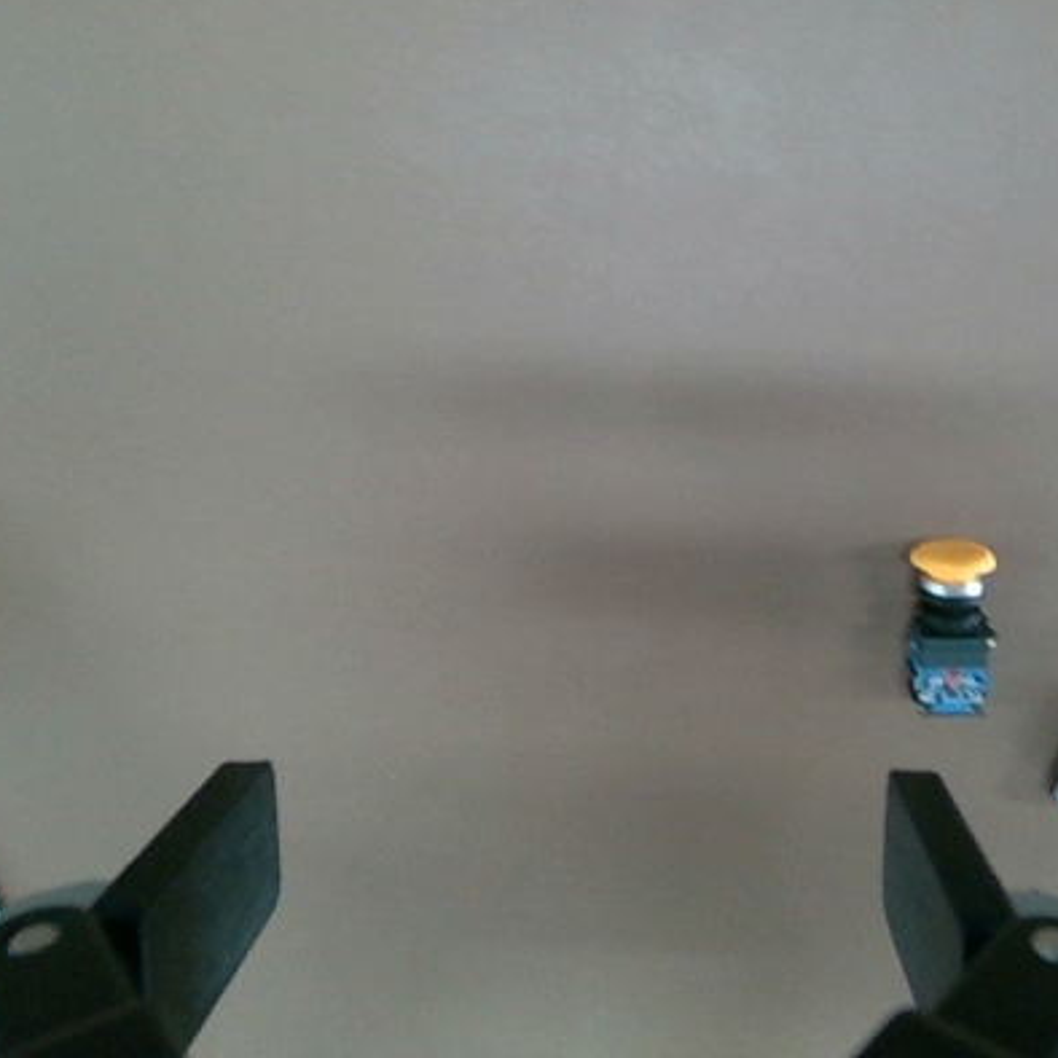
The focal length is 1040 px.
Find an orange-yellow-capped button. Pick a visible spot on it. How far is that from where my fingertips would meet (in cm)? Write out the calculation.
Where the fingertips would meet: pixel (590, 796), depth ≈ 16.4 cm
Orange-yellow-capped button: pixel (954, 562), depth ≈ 48.3 cm
Forward = object depth - fingertip depth = 48.3 - 16.4 = 31.9 cm
Right of the fingertips ≈ 14.8 cm
Down from the fingertips ≈ 0.8 cm
Total distance = √(forward² + right² + down²) = √(31.9² + 14.8² + 0.8²) = 35.2 cm
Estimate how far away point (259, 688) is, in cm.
54.2
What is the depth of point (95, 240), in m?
0.51
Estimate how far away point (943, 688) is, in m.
0.49
